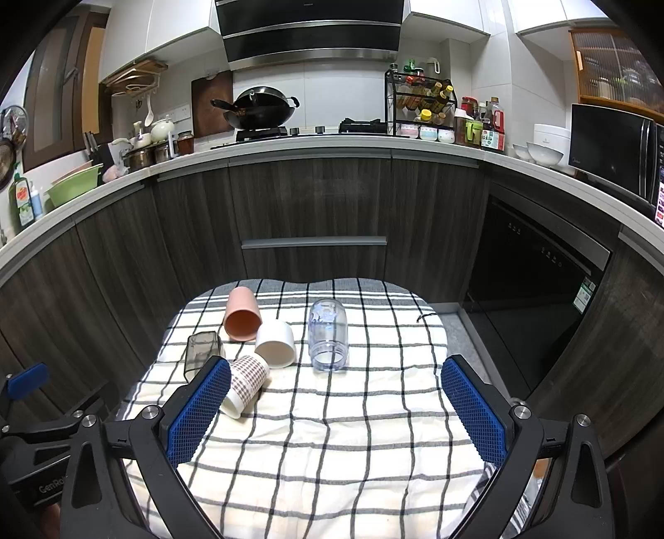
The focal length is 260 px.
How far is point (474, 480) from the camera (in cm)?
22.3
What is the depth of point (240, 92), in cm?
105.8
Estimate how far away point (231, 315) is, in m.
0.463
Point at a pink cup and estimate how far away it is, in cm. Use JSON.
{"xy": [243, 321], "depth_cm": 47.4}
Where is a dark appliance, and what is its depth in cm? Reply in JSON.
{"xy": [538, 270], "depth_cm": 58.0}
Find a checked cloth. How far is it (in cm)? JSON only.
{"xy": [363, 450], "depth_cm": 28.7}
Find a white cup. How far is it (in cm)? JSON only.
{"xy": [275, 341], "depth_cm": 37.9}
